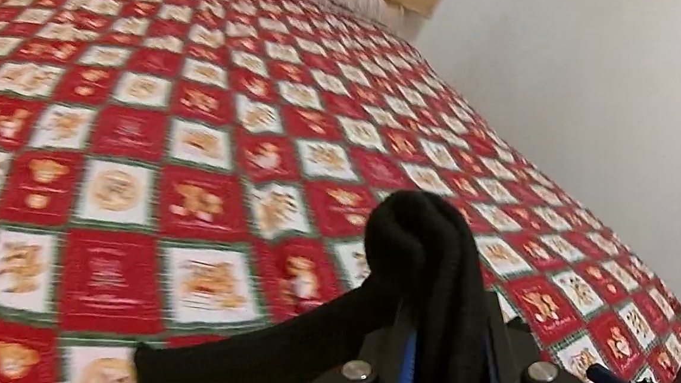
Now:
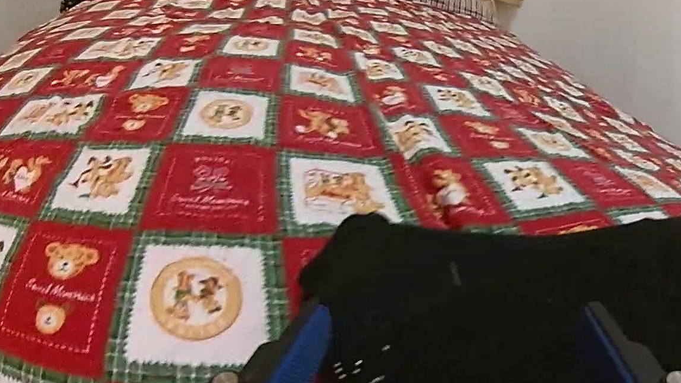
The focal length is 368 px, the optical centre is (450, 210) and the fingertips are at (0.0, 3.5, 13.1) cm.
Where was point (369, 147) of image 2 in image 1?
[237, 230]
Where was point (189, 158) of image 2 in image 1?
[87, 248]
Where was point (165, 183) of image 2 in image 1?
[71, 278]
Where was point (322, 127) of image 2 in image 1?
[197, 206]
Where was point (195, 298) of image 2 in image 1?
out of view
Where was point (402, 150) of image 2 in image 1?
[265, 233]
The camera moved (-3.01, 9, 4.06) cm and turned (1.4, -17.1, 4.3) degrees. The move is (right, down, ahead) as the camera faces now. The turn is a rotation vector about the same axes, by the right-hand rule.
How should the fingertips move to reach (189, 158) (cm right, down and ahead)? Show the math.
Same point in image 1: (87, 248)
Lens distortion: too large to triangulate
Depth by eye ≈ 20.8 cm
Right of the camera ≈ -18.3 cm
Down from the camera ≈ -3.7 cm
From the fingertips = (right, down, depth) − fingertips = (-18.3, -3.7, 20.8) − (0.0, 3.5, 13.1) = (-18.3, -7.2, 7.7) cm
Between the fingers? no
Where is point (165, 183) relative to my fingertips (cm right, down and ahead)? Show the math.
Same point in image 1: (71, 278)
Lens distortion: too large to triangulate
Depth by eye ≈ 18.3 cm
Right of the camera ≈ -18.3 cm
Down from the camera ≈ -1.7 cm
From the fingertips = (right, down, depth) − fingertips = (-18.3, -1.7, 18.3) − (0.0, 3.5, 13.1) = (-18.3, -5.2, 5.2) cm
Between the fingers? no
